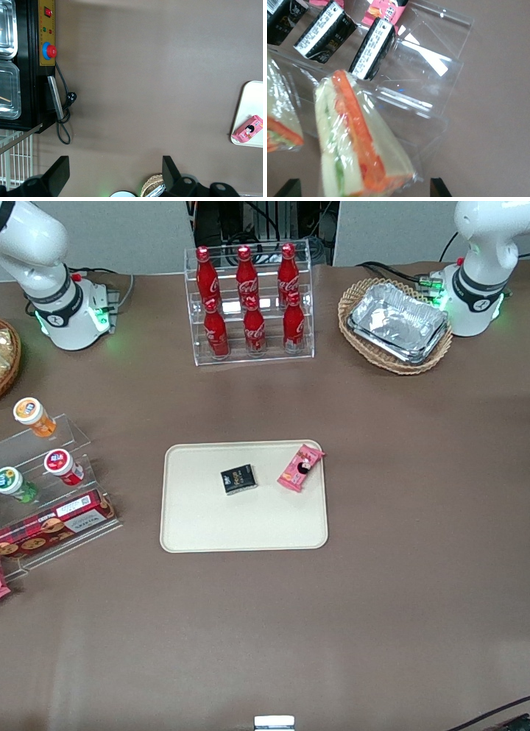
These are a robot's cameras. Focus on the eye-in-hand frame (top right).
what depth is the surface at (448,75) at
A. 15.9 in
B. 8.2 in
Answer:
A.
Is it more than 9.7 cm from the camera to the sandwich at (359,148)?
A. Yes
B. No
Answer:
A.
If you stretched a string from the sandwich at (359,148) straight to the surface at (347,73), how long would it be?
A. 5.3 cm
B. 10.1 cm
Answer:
B.
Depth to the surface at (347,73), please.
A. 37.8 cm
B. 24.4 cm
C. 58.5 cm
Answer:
B.
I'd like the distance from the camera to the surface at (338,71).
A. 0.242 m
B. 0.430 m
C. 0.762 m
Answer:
A.
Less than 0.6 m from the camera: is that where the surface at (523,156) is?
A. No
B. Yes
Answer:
B.
